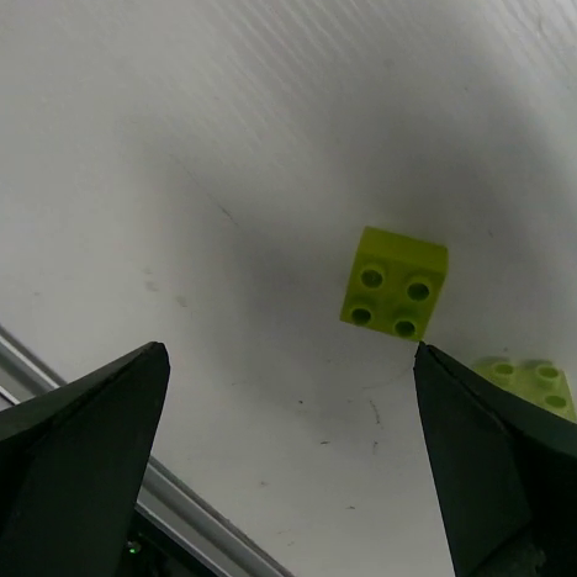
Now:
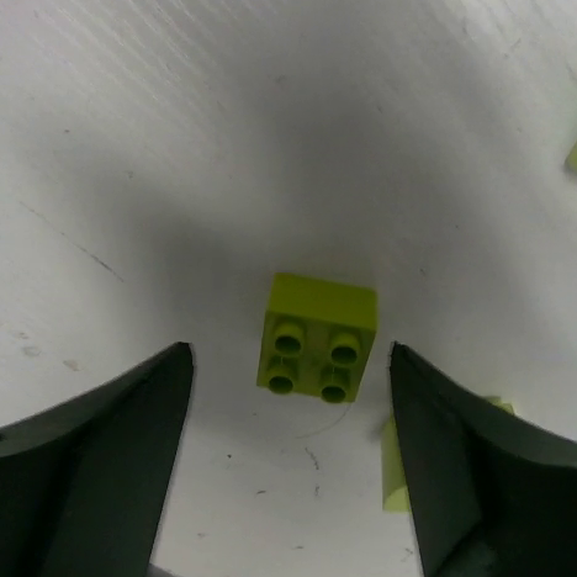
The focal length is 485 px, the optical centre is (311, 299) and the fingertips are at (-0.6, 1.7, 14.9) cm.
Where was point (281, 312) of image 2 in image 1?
[368, 254]
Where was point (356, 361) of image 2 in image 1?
[428, 298]
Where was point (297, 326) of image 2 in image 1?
[380, 266]
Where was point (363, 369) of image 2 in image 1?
[432, 306]
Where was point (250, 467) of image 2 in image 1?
[317, 417]
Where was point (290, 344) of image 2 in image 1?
[373, 278]
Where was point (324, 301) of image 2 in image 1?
[404, 249]
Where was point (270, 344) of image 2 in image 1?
[357, 278]
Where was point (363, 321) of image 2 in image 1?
[435, 266]
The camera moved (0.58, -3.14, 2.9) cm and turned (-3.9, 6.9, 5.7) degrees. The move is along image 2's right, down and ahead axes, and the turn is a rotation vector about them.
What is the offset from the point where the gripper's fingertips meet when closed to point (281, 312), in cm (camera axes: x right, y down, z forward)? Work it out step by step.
In image 1: (368, 254)
Lens distortion: small
Corrected for the turn = (368, 254) rotated by (3.9, -6.9, -5.7) degrees = (303, 218)
Disparity in y = 218 - 312 = -94 px
Pixels from centre = 218 - 299 = -81 px
Depth = (focal length * move down - pixels from centre * move ahead) / disparity = (485 * (-3.14) - (-81) * 2.9) / (-94) = (-1522.9 - (-234.9)) / (-94) = -1288 / (-94) = 13.7 cm
Right of the camera = (x - centre x) * depth / focal length = (281 - 311) * 13.7 / 485 = -0.8 cm
Down from the camera = (y - centre y) * depth / focal length = (312 - 299) * 13.7 / 485 = 0.4 cm
Offset = (right, down, depth) - fingertips = (-0.8, 0.4, 13.7) - (-0.6, 1.7, 14.9) = (-0.2, -1.3, -1.2) cm
Between the fingers? no
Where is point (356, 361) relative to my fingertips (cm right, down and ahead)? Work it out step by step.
In image 1: (428, 298)
Lens distortion: small
Corrected for the turn = (428, 298) rotated by (3.9, -6.9, -5.7) degrees = (366, 257)
Disparity in y = 257 - 361 = -104 px
Pixels from centre = 257 - 299 = -42 px
Depth = (focal length * move down - pixels from centre * move ahead) / disparity = (485 * (-3.14) - (-42) * 2.9) / (-104) = (-1522.9 - (-121.8)) / (-104) = -1401.1 / (-104) = 13.5 cm
Right of the camera = (x - centre x) * depth / focal length = (356 - 311) * 13.5 / 485 = 1.3 cm
Down from the camera = (y - centre y) * depth / focal length = (361 - 299) * 13.5 / 485 = 1.7 cm
Offset = (right, down, depth) - fingertips = (1.3, 1.7, 13.5) - (-0.6, 1.7, 14.9) = (1.9, 0.0, -1.4) cm
Between the fingers? maybe
